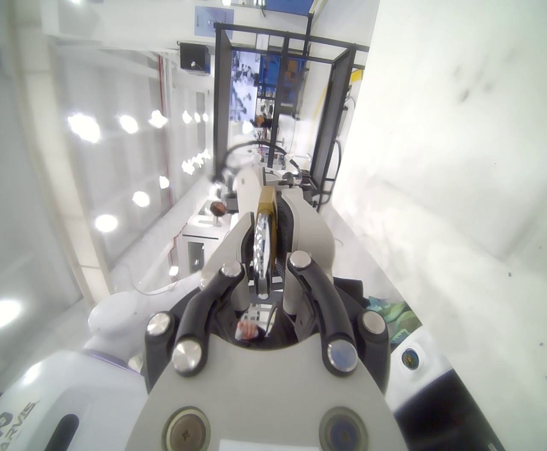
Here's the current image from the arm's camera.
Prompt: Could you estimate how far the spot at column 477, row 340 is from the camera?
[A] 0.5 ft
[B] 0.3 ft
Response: [A] 0.5 ft

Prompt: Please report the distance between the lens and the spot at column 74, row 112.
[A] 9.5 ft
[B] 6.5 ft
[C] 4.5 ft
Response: [A] 9.5 ft

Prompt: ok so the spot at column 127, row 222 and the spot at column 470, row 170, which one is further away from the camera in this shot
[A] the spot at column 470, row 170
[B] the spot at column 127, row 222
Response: [B] the spot at column 127, row 222

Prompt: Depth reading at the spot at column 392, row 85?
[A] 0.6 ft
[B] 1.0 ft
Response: [B] 1.0 ft

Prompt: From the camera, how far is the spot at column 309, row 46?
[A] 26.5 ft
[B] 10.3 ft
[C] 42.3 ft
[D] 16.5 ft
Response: [B] 10.3 ft

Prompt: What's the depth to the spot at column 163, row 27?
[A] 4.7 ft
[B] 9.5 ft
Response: [B] 9.5 ft

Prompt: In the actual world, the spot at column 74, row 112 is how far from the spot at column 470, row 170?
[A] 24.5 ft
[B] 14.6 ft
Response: [B] 14.6 ft

